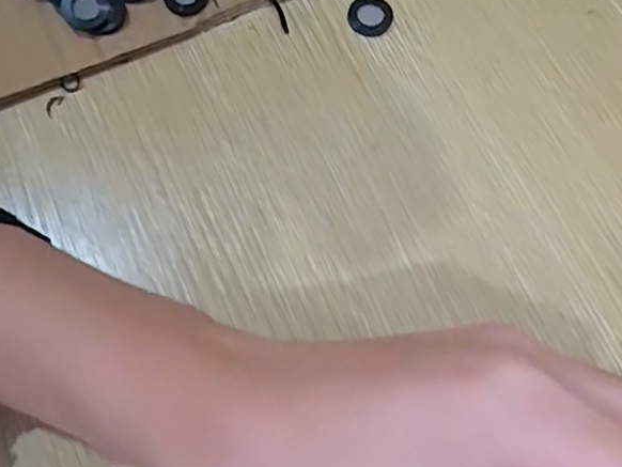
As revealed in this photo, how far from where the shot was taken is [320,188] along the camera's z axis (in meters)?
0.256

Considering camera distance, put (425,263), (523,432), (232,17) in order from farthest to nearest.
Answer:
(232,17) > (425,263) > (523,432)

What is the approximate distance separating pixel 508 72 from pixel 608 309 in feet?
0.330

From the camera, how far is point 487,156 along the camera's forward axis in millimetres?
265

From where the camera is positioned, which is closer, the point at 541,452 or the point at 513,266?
the point at 541,452

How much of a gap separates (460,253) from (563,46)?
10.6cm

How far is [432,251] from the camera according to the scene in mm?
251

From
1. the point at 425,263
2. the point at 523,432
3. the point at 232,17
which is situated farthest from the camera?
the point at 232,17

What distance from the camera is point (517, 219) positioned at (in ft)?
0.849

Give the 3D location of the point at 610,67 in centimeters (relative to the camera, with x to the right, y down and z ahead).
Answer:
(12.4, -6.9, 28.3)

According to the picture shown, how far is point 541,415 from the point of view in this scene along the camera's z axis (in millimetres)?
142

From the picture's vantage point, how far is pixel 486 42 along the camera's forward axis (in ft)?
0.930

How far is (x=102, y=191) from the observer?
9.52 inches

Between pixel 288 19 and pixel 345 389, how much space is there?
17.4 centimetres

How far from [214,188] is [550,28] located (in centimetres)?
16.0

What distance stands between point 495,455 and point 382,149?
0.464 ft

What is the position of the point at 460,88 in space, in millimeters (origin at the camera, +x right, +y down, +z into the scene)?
(60, -59, 274)

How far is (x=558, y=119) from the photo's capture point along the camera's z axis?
274 millimetres

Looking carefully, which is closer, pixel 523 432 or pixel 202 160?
pixel 523 432

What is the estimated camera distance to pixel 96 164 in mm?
246

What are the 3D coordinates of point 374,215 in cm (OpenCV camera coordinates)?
(2.3, -0.7, 25.2)

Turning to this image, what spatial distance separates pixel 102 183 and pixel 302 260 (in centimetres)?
7.9

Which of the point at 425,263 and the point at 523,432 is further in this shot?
the point at 425,263
